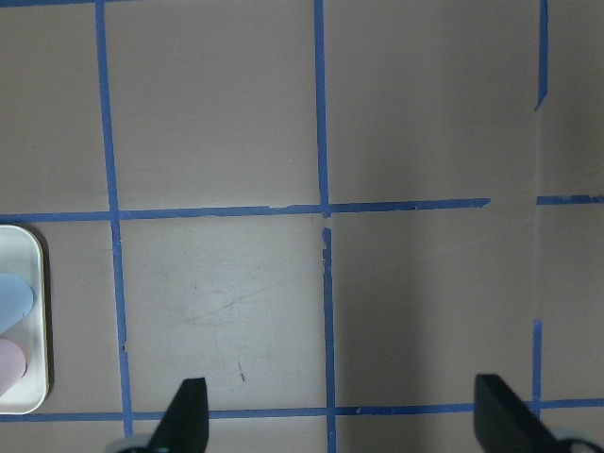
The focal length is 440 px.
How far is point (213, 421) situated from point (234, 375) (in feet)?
0.20

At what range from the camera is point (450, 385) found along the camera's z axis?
51.2 centimetres

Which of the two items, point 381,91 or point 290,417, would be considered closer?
point 381,91

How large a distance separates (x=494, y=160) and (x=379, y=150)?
12.9cm

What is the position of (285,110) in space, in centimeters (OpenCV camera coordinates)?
(-2.1, -13.0, 48.5)

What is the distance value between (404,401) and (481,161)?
0.29 meters

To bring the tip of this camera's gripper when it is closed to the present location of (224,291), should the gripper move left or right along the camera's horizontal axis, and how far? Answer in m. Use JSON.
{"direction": "left", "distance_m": 0.105}

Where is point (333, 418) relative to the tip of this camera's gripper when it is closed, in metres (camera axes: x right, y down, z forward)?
(0.022, 0.167, 0.356)

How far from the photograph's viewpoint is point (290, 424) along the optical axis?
1.699 feet

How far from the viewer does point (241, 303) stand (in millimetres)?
505

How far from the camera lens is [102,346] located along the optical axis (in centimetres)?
51.2

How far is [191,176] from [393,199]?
22.9cm

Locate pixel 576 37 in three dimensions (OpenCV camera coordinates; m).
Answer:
(0.296, -0.209, 0.475)

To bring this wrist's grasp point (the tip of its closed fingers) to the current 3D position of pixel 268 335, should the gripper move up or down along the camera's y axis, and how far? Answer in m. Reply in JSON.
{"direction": "down", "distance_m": 0.067}

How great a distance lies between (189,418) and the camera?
12.5 cm

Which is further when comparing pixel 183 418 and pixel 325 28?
pixel 325 28

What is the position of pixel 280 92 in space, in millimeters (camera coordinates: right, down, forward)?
(-26, -150, 483)

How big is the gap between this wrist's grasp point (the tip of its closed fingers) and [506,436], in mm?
58

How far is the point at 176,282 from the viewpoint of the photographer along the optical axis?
50.4 cm

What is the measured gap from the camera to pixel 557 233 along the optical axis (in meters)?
0.49

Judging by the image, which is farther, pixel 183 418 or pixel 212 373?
pixel 212 373

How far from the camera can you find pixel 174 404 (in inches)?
4.98

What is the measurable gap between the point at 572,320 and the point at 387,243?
23.3 centimetres

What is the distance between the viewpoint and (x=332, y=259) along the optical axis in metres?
0.50

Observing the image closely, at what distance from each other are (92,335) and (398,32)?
48.7cm
